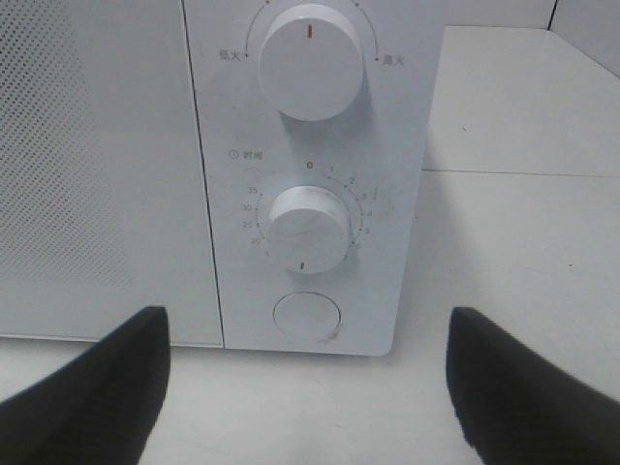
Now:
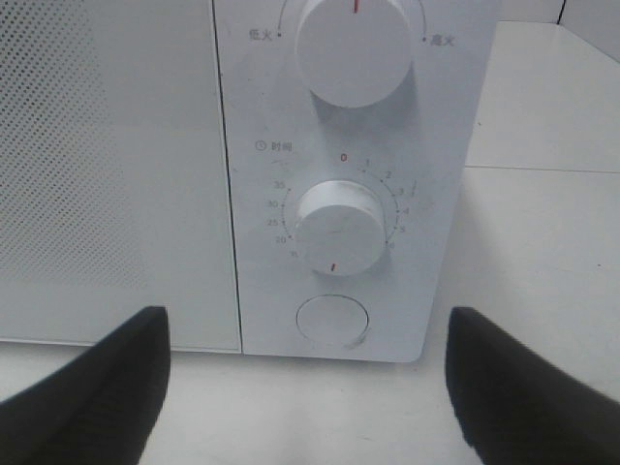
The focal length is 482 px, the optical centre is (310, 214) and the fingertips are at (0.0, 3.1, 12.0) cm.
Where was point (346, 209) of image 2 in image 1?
[312, 212]
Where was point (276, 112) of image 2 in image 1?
[246, 124]
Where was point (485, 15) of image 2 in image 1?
[429, 39]
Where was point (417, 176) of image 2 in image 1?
[377, 182]
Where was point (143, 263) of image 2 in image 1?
[130, 262]
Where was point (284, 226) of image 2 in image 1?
[258, 228]
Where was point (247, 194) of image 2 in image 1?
[223, 198]
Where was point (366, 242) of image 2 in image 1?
[332, 243]
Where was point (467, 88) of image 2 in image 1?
[417, 102]
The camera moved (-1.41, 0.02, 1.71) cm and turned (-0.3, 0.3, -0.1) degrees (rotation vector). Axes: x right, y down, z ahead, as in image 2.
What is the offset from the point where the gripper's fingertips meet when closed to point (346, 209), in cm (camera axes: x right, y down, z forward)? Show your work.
Same point in image 1: (312, 212)
Lens distortion: small
Corrected for the turn = (312, 212) rotated by (0.3, -0.3, 0.1) degrees = (309, 209)
Shift in x = 309 - 346 = -37 px
Pixels from centre = 309 - 310 = -1 px
Depth = (focal length * move right - pixels from centre * move ahead) / shift = (482 * (-1.41) - (-1) * 1.71) / (-37) = (-679.62 - (-1.71)) / (-37) = -677.91 / (-37) = 18.3 cm
Right of the camera = (x - centre x) * depth / focal length = (346 - 310) * 18.3 / 482 = 1.4 cm
Down from the camera = (y - centre y) * depth / focal length = (209 - 214) * 18.3 / 482 = -0.2 cm
From the fingertips = (right, down, depth) - fingertips = (1.4, -0.2, 18.3) - (0.0, 3.1, 12.0) = (1.4, -3.3, 6.3) cm
Between the fingers? no
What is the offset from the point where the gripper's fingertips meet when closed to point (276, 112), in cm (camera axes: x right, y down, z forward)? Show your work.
Same point in image 1: (246, 124)
Lens distortion: small
Corrected for the turn = (246, 124) rotated by (0.3, -0.3, 0.1) degrees = (244, 121)
Shift in x = 244 - 276 = -32 px
Pixels from centre = 244 - 310 = -66 px
Depth = (focal length * move right - pixels from centre * move ahead) / shift = (482 * (-1.41) - (-66) * 1.71) / (-32) = (-679.62 - (-112.86)) / (-32) = -566.76 / (-32) = 17.7 cm
Right of the camera = (x - centre x) * depth / focal length = (276 - 310) * 17.7 / 482 = -1.2 cm
Down from the camera = (y - centre y) * depth / focal length = (112 - 214) * 17.7 / 482 = -3.7 cm
From the fingertips = (right, down, depth) - fingertips = (-1.2, -3.7, 17.7) - (0.0, 3.1, 12.0) = (-1.2, -6.8, 5.7) cm
Between the fingers? no
